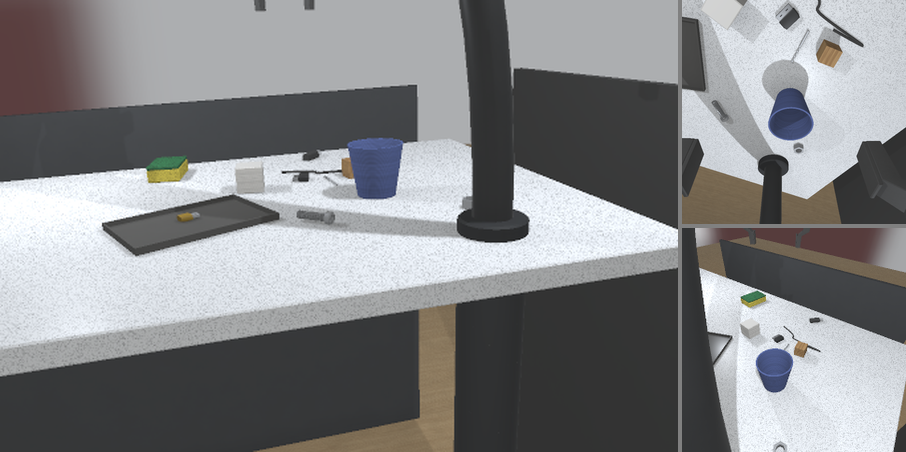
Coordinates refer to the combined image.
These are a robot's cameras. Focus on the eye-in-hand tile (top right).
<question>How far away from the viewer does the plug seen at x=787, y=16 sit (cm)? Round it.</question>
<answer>approx. 33 cm</answer>
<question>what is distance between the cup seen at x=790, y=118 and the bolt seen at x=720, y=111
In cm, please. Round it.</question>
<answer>approx. 16 cm</answer>
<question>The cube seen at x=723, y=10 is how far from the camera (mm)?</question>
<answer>approx. 291 mm</answer>
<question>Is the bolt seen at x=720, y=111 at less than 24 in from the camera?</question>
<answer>yes</answer>
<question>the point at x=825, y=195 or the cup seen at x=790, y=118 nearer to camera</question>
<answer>the cup seen at x=790, y=118</answer>
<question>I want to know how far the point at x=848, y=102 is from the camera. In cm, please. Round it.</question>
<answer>approx. 46 cm</answer>
